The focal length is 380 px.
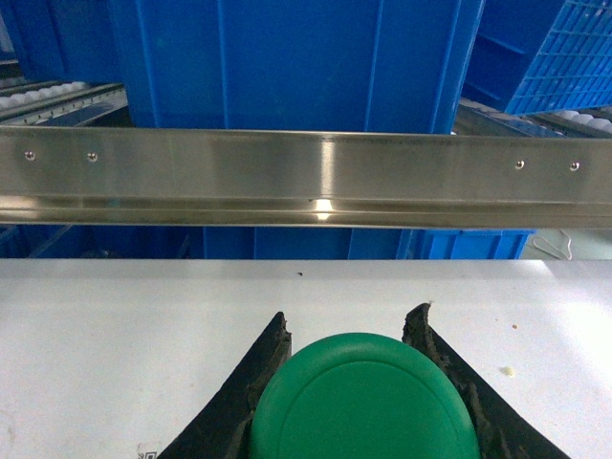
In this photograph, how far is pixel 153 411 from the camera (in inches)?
12.60

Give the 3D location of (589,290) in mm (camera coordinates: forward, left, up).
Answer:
(455, -330, -64)

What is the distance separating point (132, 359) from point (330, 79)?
31.7 cm

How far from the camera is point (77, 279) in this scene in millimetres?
439

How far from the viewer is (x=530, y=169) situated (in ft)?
1.21

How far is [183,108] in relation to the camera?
35.7cm

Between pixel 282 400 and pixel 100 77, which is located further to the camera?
pixel 100 77

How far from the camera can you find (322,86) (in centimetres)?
35.3

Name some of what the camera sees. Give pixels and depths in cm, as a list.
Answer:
- green button [363,405]: 6.5 cm

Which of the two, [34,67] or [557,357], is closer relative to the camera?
[557,357]

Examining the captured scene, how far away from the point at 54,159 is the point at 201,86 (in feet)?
0.49

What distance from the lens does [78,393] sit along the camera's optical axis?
0.33 meters

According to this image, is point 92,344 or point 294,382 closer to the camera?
point 294,382

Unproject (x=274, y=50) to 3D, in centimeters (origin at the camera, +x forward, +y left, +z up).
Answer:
(33.4, 3.2, 16.2)

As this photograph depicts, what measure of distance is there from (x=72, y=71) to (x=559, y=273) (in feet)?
3.05

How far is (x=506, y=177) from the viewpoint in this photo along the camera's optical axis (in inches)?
14.60

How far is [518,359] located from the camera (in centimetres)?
37.4

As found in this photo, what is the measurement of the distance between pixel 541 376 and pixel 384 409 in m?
0.37
